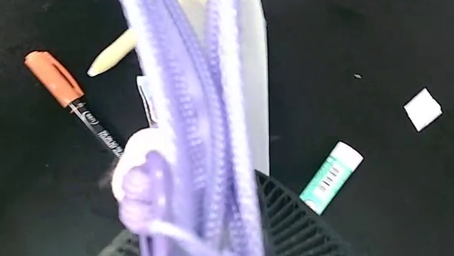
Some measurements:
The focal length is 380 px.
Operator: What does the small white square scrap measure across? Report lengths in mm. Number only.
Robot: 24
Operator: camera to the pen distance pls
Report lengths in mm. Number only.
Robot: 263
